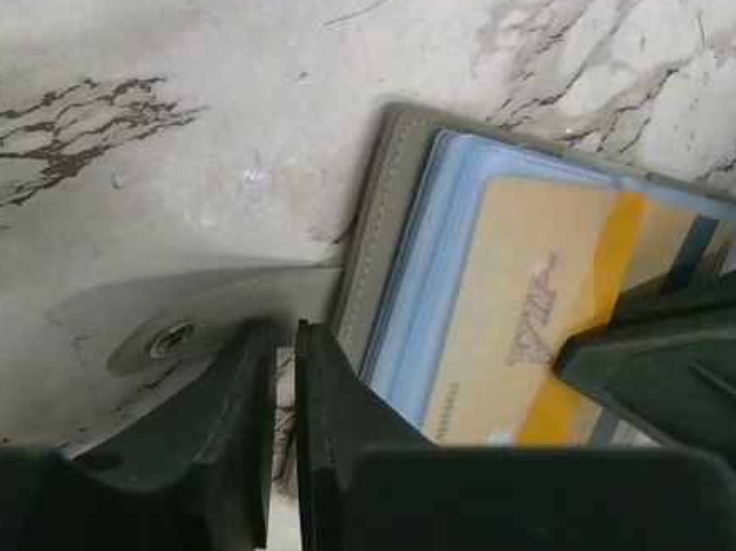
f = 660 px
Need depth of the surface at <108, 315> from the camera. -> 130 millimeters
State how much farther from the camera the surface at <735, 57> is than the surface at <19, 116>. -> 109 millimeters
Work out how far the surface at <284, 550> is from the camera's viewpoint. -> 184 millimeters
